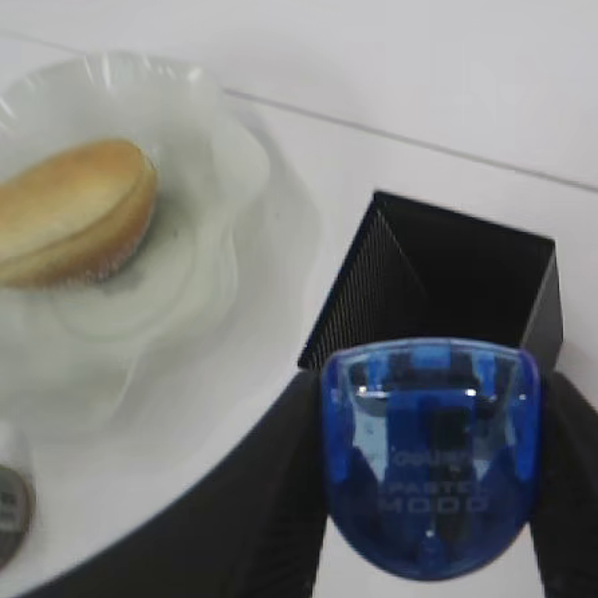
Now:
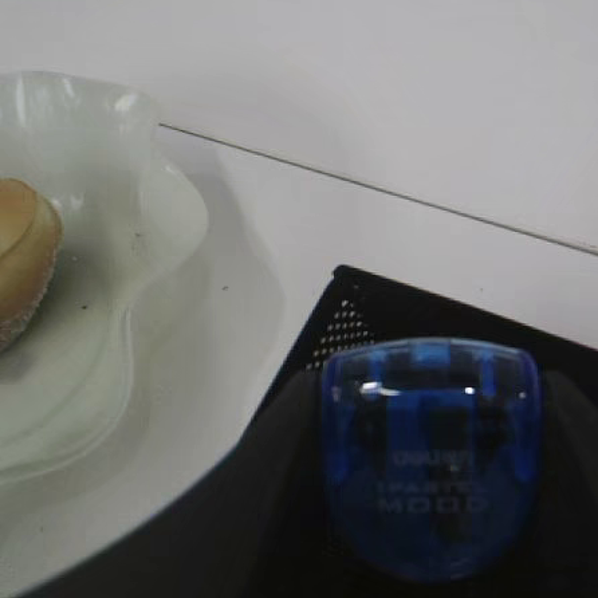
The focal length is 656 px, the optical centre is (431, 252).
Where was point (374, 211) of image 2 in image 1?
[385, 151]
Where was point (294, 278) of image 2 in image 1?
[329, 204]
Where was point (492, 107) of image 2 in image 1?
[471, 66]
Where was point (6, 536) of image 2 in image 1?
[144, 391]
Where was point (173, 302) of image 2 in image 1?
[241, 225]
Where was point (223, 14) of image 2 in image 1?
out of view
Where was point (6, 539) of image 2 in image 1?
[144, 392]
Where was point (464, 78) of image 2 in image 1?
[448, 41]
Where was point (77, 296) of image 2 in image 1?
[167, 224]
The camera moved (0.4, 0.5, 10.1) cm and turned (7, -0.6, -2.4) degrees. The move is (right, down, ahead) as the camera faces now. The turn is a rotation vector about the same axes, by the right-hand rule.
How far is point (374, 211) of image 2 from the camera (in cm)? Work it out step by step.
Match in image 1: (385, 151)
Lens distortion: small
With the camera's turn undone = (385, 151) rotated by (-7, 0.6, 2.4) degrees = (395, 230)
Shift in x = 395 − 374 = 21 px
Pixels from centre = 395 − 431 = -36 px
Depth = (focal length × move right − pixels from centre × move ahead) ÷ shift = (656 × 0.4 − (-36) × 10.1) ÷ 21 = (262.4 − (-363.6)) ÷ 21 = 626 ÷ 21 = 29.8 cm
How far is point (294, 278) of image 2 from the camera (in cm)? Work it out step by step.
Match in image 1: (329, 204)
Lens distortion: small
With the camera's turn undone = (329, 204) rotated by (-7, 0.6, 2.4) degrees = (337, 280)
Shift in x = 337 − 294 = 43 px
Pixels from centre = 337 − 431 = -94 px
Depth = (focal length × move right − pixels from centre × move ahead) ÷ shift = (656 × 0.4 − (-94) × 10.1) ÷ 43 = (262.4 − (-949.4)) ÷ 43 = 1211.8 ÷ 43 = 28.2 cm
